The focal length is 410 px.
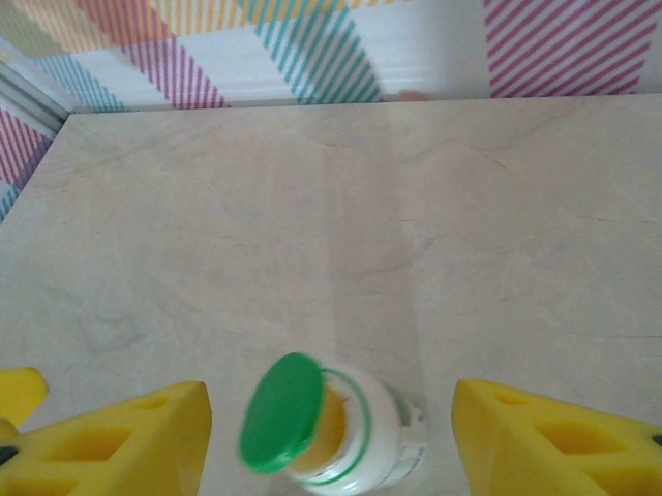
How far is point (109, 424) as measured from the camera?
69 millimetres

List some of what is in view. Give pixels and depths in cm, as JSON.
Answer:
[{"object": "green cap", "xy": [281, 410], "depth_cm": 13.3}, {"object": "bottle", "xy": [362, 439], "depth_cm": 14.1}]

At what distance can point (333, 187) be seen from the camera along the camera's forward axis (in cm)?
31.8

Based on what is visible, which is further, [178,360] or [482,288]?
[178,360]

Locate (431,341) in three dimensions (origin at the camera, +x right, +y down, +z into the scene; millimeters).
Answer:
(62, 54, 240)

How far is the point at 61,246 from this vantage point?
0.436 m

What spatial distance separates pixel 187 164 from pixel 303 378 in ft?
1.069

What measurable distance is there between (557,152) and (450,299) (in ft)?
0.384

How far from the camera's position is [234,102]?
42.4 centimetres

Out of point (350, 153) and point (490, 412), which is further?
point (350, 153)

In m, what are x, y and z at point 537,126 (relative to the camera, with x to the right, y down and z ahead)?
(0.141, -0.082, 0.270)

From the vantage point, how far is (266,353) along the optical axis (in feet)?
0.921

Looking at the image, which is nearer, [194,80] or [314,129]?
[314,129]

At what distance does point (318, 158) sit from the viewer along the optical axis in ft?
1.107

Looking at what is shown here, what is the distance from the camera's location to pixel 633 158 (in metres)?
0.236

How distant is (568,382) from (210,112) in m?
0.392

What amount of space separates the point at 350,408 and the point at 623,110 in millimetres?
252

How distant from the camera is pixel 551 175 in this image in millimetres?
252
